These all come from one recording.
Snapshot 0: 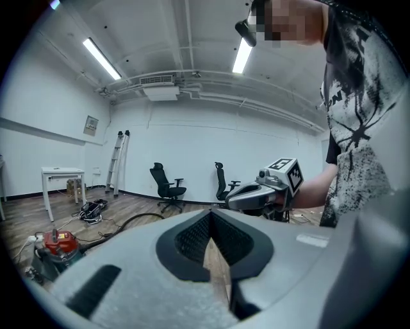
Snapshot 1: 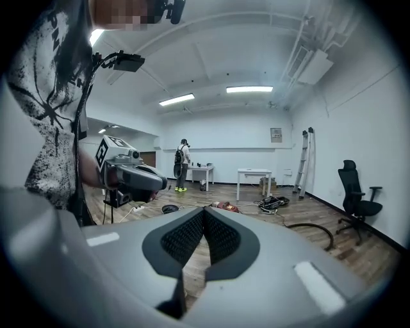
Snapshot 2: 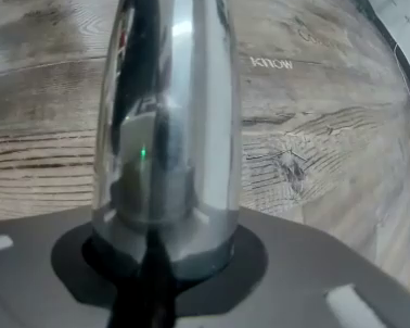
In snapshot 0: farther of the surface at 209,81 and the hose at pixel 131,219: The surface at 209,81
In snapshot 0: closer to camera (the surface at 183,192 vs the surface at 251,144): The surface at 183,192
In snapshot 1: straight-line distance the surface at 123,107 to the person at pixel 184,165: 2.92 metres
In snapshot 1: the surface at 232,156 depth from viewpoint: 3.52 metres
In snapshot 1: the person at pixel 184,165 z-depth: 3.05 metres
